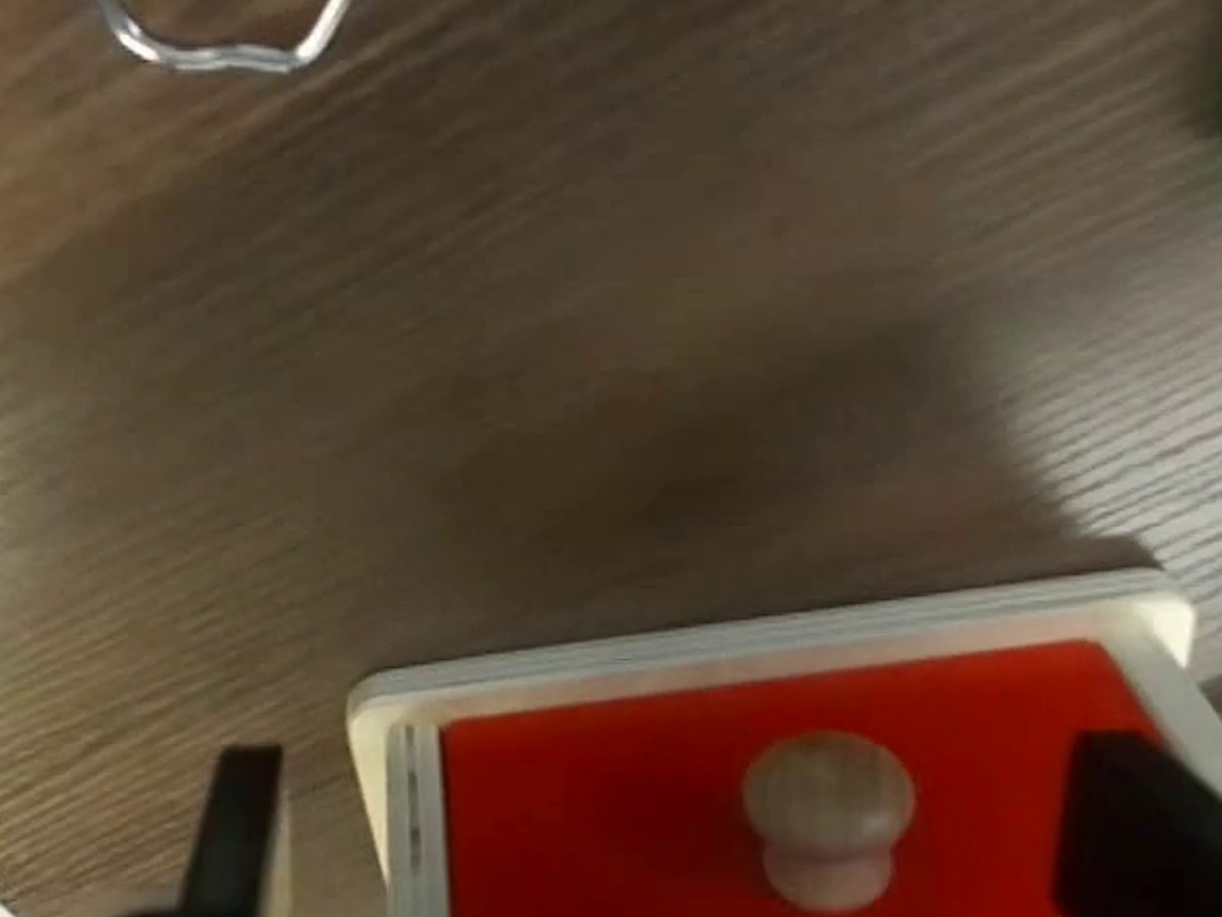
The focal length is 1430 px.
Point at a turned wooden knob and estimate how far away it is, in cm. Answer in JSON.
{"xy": [822, 783], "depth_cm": 19.8}
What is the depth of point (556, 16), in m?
0.193
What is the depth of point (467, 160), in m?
0.206
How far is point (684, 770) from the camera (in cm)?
22.5
